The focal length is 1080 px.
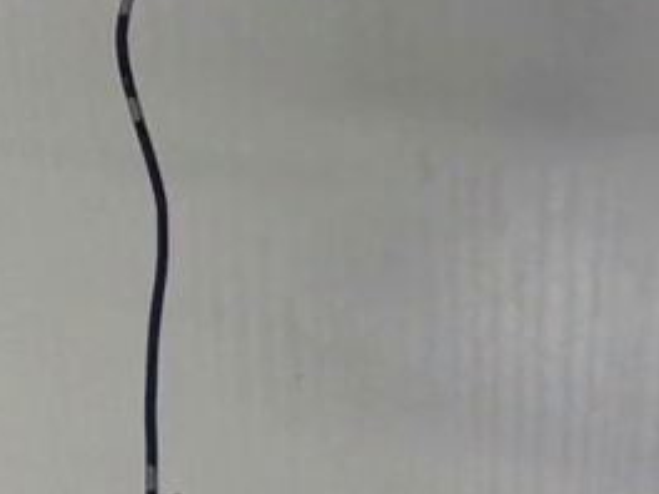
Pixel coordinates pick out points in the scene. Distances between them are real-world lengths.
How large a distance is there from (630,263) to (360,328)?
0.188ft

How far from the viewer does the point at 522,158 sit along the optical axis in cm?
22.4

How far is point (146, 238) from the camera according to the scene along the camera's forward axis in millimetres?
251

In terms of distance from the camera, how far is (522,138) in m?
0.22

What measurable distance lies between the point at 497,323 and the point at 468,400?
0.064 ft

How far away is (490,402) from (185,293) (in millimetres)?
73

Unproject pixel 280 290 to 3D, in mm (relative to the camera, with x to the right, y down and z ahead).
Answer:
(-12, 10, 246)

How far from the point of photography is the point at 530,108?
8.68 inches

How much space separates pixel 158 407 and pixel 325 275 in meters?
0.06

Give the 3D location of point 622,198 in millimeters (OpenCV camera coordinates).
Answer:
(55, -8, 222)

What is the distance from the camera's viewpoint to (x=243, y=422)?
0.853 ft

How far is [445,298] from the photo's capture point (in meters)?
0.24

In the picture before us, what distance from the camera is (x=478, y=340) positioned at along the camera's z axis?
238 mm

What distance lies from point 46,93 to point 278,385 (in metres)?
0.09

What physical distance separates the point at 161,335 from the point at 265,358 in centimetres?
2.7

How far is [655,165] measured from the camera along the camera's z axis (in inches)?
8.60

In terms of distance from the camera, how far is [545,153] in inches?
8.76

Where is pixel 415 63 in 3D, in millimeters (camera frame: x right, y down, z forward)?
(16, -35, 223)
